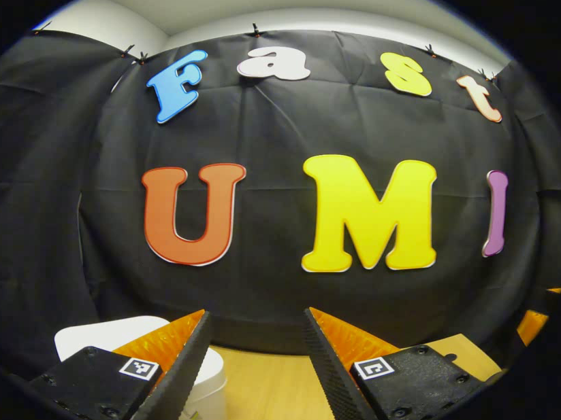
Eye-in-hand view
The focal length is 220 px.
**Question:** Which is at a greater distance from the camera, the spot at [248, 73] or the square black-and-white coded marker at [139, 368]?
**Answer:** the spot at [248, 73]

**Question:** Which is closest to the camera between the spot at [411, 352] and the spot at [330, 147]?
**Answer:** the spot at [411, 352]

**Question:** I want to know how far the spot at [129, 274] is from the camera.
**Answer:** 49.6cm

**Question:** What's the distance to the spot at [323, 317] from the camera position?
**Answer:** 12.7cm

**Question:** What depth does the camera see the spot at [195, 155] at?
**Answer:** 53.1cm

